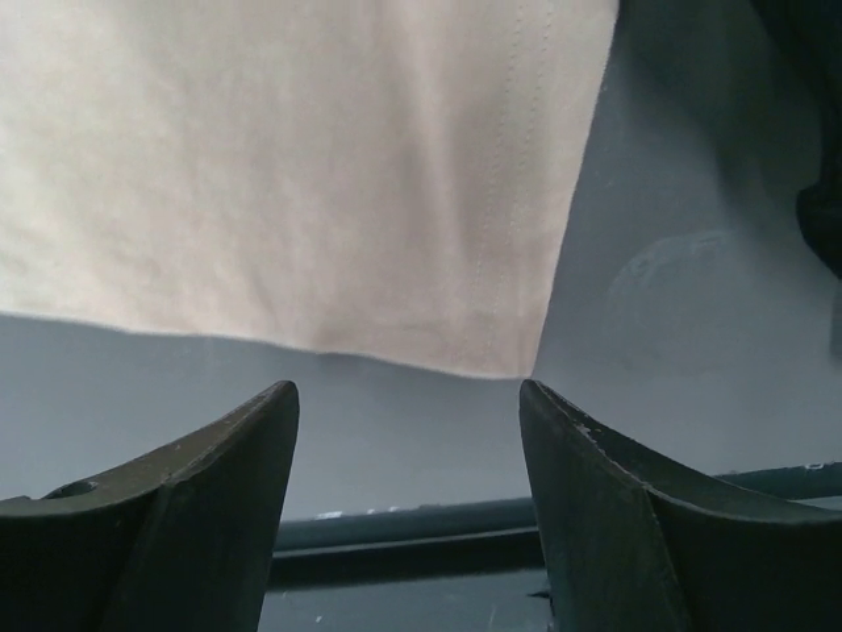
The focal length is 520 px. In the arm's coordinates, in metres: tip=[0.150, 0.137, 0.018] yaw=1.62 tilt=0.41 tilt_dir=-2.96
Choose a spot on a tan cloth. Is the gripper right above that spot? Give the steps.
Tan cloth: pixel (340, 177)
Spot straight below the gripper: (410, 368)
Offset right in the picture ~ -0.018 m
Offset up in the picture ~ 0.058 m
Picture right, in the arm's axes = (cos(yaw), sin(yaw)) = (cos(1.62), sin(1.62)) = (-0.049, 0.999)
Picture up, in the arm's axes = (-sin(yaw), cos(yaw)) = (-0.999, -0.049)
Move = offset right * picture right + offset up * picture up = -0.018 * (-0.049, 0.999) + 0.058 * (-0.999, -0.049) = (-0.057, -0.021) m
Target = tip + move = (0.150, 0.137) + (-0.057, -0.021) = (0.093, 0.116) m
Length of the move = sqrt((-0.057)**2 + (-0.021)**2) = 0.061 m
Lined up (within 0.02 m)? 0.061 >= 0.02, so no
